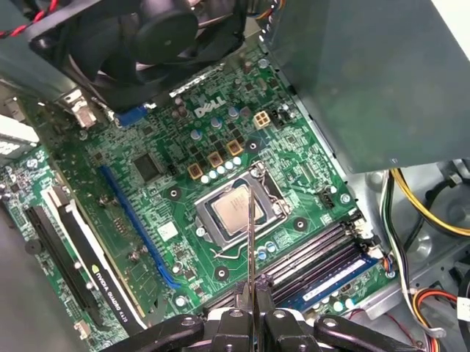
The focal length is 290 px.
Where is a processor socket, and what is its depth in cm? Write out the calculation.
Position in the image: (222, 209)
Opposite edges: (206, 233), (277, 187)
Apparent span = sqrt((277 - 206)**2 + (233 - 187)**2) = 85 px
True span ~ 6.9 cm
Depth = focal length * true span / apparent span = 290 * 6.9 / 85 = 23.5 cm
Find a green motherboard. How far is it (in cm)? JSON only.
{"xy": [172, 176], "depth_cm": 23.6}
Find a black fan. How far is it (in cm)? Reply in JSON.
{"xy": [129, 50], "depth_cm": 14.0}
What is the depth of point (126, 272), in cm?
16.7
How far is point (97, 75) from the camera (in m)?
0.156
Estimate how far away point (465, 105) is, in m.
0.114
